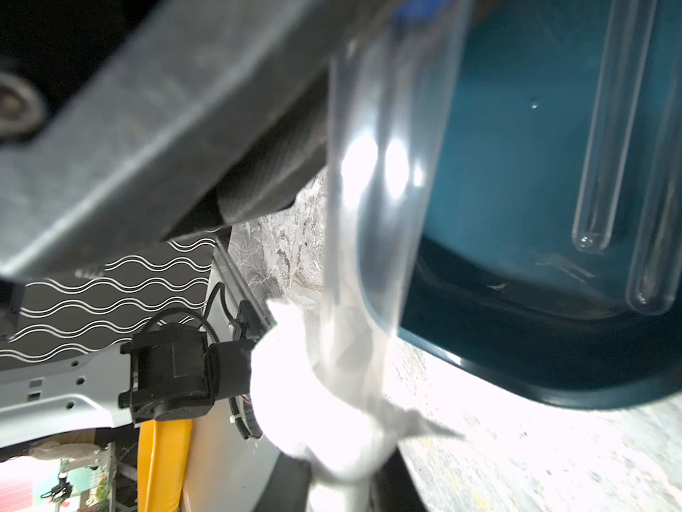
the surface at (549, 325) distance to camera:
146mm
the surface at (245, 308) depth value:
458mm
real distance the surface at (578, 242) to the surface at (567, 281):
18mm
